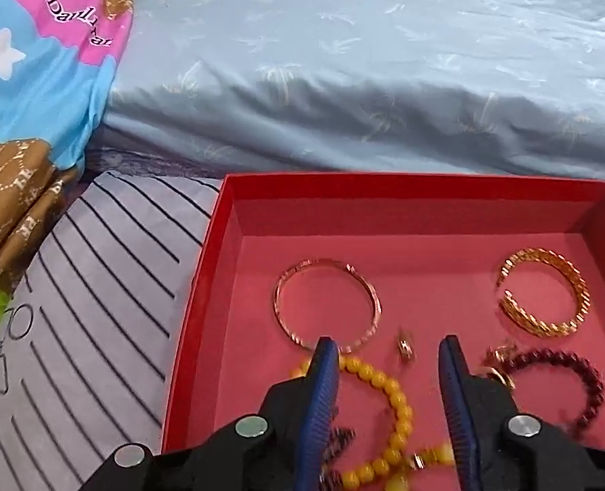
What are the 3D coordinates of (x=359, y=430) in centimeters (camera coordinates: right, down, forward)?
(2.3, 8.4, 17.6)

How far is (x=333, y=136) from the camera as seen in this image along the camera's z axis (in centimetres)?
35.2

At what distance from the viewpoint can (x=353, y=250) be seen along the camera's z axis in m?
0.244

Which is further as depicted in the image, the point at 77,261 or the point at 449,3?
the point at 449,3

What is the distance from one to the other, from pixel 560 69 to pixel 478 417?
0.410m

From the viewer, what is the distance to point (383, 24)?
0.404m

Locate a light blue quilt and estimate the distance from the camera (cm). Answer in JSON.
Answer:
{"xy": [441, 69], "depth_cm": 32.8}

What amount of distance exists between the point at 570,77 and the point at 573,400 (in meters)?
0.328

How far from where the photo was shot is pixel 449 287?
22.2cm

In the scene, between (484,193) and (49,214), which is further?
(49,214)

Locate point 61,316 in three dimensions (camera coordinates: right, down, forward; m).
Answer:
(-0.155, 0.044, 0.230)

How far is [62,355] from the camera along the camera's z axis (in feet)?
0.697

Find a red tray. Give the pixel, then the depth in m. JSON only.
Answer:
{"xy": [201, 273], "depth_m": 0.185}

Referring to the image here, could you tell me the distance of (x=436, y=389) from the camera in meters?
0.184

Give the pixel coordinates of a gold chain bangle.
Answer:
(542, 300)

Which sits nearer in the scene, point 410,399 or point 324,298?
point 410,399

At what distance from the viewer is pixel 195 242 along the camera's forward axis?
0.857ft

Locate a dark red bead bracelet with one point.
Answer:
(556, 381)

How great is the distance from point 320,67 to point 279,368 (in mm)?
253

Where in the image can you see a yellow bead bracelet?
(386, 408)

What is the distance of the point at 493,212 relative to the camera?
0.229 meters

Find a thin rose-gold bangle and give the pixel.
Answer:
(327,304)

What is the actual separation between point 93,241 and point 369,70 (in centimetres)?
25.5
